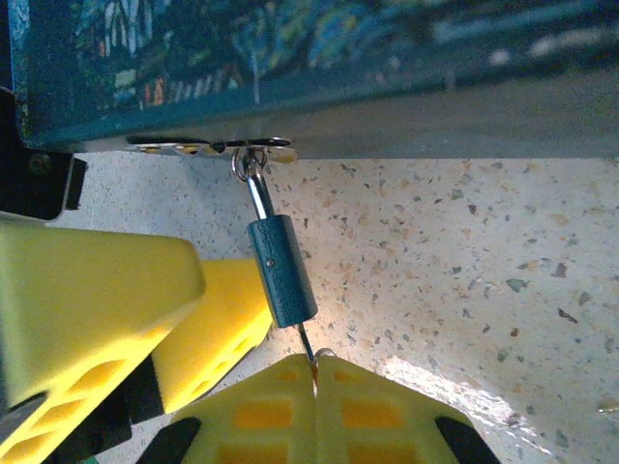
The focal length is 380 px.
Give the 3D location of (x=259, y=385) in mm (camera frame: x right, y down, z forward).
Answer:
(-10, 30, 76)

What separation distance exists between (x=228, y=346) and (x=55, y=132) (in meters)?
0.080

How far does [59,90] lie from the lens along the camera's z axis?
8.1 centimetres

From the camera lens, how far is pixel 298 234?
14.1 cm

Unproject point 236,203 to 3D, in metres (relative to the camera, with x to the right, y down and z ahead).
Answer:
(-0.033, -0.014, 0.167)

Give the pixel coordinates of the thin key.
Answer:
(305,340)

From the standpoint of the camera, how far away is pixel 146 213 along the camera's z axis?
0.233m

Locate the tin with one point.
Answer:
(290,58)

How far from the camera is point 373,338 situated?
12.0 centimetres

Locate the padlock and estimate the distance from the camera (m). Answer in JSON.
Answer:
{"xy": [281, 271], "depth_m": 0.083}

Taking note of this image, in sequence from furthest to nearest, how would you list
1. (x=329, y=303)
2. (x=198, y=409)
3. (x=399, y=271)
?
1. (x=329, y=303)
2. (x=399, y=271)
3. (x=198, y=409)

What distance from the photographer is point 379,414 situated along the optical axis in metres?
0.073

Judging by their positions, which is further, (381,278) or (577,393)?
(381,278)

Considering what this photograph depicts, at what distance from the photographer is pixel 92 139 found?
3.07 inches

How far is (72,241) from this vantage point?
0.245 ft

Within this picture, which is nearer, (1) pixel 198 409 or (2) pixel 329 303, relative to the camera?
(1) pixel 198 409

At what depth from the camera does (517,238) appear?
9.0 cm

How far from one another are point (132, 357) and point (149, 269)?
20 mm

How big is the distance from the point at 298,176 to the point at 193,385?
83 millimetres

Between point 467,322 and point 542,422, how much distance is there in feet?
0.090
